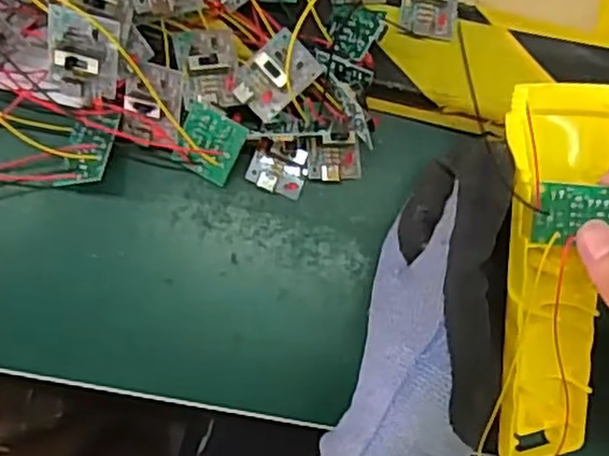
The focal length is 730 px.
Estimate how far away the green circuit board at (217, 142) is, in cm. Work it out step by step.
Endpoints: (223, 112), (194, 172)
Real size ≈ 2.9 cm
Size in pixels = √((223 − 194)² + (172 − 112)²) = 67 px
Depth = focal length × real size ÷ size in pixels = 730 × 2.9 ÷ 67 = 31.6 cm
